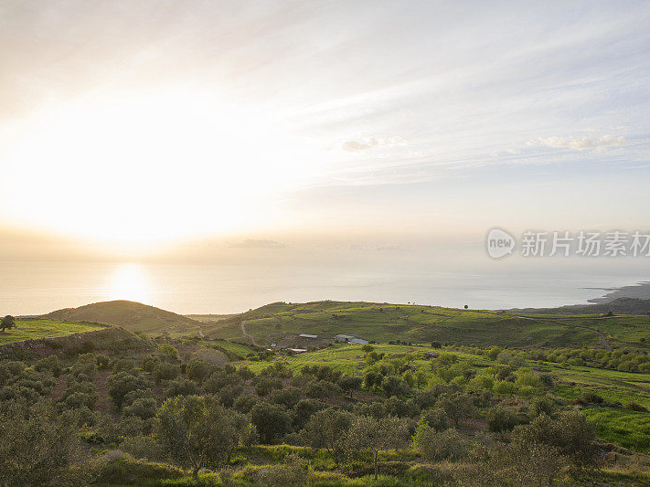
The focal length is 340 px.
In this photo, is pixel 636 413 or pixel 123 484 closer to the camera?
pixel 123 484

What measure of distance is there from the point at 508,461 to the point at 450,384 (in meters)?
31.8

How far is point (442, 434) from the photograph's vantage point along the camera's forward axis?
77.0 ft

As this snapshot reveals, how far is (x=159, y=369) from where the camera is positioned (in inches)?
1788

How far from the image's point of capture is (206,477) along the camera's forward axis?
18575 mm

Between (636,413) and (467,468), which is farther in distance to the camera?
(636,413)

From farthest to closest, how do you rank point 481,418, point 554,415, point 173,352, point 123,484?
1. point 173,352
2. point 481,418
3. point 554,415
4. point 123,484

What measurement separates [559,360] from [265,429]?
7132 cm

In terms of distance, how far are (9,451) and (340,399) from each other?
34.5 metres

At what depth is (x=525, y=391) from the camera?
43.7 meters

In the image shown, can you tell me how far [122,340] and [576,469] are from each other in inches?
2774

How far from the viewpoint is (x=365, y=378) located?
4801 cm

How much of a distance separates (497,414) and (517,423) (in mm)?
1865

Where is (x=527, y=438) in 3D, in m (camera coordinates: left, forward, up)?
(-12.31, 20.43, -11.87)

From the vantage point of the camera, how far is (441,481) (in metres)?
18.6

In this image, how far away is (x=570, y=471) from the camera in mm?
19603

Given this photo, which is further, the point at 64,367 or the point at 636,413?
the point at 64,367

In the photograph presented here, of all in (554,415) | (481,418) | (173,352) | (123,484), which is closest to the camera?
(123,484)

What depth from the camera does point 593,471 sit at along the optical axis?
19.8m

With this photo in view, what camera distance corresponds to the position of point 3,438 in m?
14.2

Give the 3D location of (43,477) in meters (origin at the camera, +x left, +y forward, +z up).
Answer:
(11.62, 13.87, -9.70)

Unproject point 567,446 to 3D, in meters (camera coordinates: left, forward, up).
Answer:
(-14.51, 20.18, -12.22)

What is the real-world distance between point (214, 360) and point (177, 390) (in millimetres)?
23495
